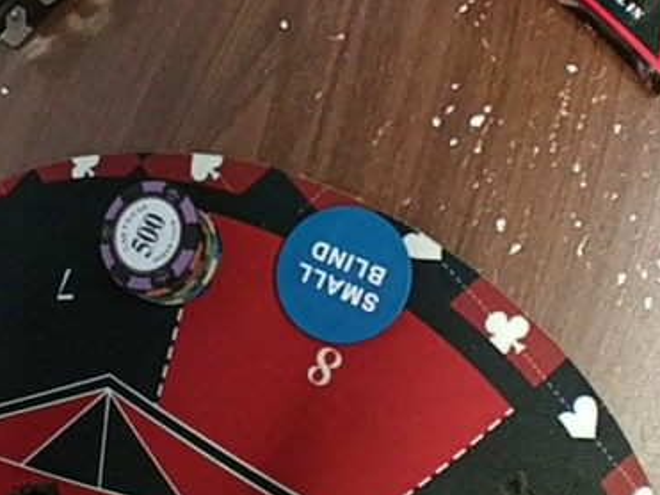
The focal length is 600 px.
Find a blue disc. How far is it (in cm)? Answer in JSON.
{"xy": [344, 273], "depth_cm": 20.8}
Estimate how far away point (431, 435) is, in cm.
19.0
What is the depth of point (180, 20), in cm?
26.3
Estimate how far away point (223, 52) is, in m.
0.252
